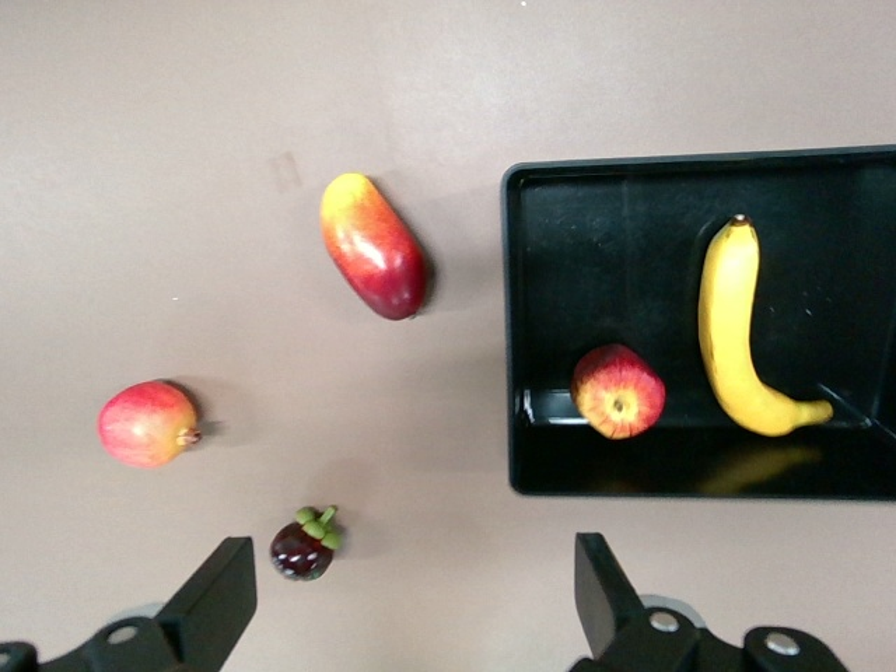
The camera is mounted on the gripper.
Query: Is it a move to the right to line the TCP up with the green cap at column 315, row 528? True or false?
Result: false
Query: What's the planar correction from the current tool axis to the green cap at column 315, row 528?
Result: left 12.5 centimeters, down 15.3 centimeters
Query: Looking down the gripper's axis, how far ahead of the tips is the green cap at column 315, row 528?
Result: 35.5 centimeters
